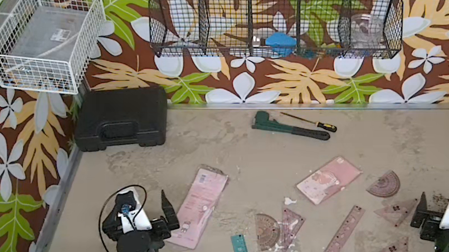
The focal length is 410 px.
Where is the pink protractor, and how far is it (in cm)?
(267, 228), 97.9 cm
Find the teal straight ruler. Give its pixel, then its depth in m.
(240, 246), 0.950 m
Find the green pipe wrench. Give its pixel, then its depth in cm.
(263, 120), 117.9 cm
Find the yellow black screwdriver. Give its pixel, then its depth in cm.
(331, 128), 116.2 cm
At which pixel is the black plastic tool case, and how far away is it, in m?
(131, 116), 1.188 m
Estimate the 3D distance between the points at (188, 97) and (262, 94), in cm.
22.8
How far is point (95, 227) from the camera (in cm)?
98.7
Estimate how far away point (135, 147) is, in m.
1.127
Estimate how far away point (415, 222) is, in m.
0.856
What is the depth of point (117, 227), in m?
0.793
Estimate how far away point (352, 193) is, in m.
1.045
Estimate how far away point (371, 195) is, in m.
1.038
